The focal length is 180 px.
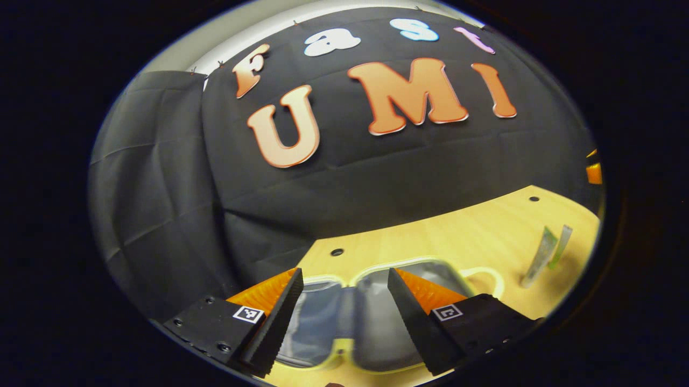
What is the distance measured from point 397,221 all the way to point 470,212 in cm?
34.0

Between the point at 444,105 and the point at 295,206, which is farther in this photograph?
the point at 295,206

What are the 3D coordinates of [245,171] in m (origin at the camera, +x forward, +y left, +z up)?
(0.672, 0.443, 0.132)

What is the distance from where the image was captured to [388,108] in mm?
499

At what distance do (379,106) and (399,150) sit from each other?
19.3 centimetres

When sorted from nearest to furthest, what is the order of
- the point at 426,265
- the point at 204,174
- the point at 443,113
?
the point at 426,265 → the point at 443,113 → the point at 204,174

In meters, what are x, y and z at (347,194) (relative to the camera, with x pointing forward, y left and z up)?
(0.656, -0.014, 0.010)

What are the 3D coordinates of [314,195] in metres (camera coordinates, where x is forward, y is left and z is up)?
(0.678, 0.118, 0.005)

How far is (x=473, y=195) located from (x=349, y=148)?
0.568 m

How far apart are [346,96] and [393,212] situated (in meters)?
0.529

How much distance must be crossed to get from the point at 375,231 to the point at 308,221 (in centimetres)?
29.5

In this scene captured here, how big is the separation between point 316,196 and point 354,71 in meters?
0.574

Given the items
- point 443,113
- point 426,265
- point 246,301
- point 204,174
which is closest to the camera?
point 246,301

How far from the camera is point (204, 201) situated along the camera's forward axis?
61.3cm

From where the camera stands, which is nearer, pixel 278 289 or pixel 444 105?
pixel 278 289

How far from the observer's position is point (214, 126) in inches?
24.05

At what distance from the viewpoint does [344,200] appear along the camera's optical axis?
0.667 m

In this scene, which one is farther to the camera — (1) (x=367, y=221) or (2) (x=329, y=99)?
(1) (x=367, y=221)

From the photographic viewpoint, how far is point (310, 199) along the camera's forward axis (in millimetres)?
685

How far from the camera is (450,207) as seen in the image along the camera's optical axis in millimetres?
623

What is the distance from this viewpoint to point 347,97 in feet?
1.668

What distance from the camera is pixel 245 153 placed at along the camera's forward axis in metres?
0.647

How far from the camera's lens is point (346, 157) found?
1.973 feet
